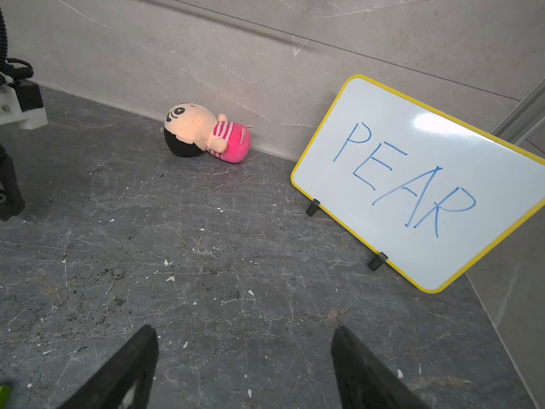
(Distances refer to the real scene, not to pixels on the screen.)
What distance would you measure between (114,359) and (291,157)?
559 mm

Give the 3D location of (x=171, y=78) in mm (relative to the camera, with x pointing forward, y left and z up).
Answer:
(502, 232, 269)

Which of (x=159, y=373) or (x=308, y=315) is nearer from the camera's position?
(x=159, y=373)

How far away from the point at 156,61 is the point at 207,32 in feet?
0.438

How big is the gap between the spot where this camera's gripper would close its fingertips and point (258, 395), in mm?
206

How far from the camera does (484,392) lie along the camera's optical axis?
1.063ft

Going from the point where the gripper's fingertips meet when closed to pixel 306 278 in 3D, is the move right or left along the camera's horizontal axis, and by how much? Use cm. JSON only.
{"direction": "right", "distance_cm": 5.9}

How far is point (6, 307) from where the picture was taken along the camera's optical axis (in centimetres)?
22.3

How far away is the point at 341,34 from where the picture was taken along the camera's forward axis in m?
0.440

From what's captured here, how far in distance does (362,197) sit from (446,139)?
0.133 meters

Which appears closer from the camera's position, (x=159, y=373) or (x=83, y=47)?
(x=159, y=373)

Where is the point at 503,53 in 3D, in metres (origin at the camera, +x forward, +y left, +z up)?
(0.446, -0.401, 0.246)

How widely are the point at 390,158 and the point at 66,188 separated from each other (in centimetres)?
52.9

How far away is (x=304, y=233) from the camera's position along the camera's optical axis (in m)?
0.419

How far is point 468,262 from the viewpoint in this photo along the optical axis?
351 millimetres

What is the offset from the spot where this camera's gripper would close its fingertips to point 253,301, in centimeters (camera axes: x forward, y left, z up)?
(21.6, 1.8, -7.2)

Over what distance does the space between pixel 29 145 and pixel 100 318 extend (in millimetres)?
364

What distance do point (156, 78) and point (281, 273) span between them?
490 mm

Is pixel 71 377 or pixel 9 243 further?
pixel 9 243

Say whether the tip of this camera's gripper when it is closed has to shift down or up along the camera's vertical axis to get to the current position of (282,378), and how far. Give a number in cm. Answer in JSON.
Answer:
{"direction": "down", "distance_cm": 13.4}

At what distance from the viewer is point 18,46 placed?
1.553 ft

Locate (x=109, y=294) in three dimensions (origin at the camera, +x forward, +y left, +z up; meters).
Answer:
(0.262, 0.202, -0.103)

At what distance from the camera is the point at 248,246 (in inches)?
14.42

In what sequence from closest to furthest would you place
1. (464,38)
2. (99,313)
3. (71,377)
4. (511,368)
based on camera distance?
(71,377) < (99,313) < (511,368) < (464,38)

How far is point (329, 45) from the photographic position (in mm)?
452

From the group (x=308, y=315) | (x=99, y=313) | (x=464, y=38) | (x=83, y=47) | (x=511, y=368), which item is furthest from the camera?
(x=83, y=47)

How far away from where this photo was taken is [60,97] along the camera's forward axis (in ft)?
1.625
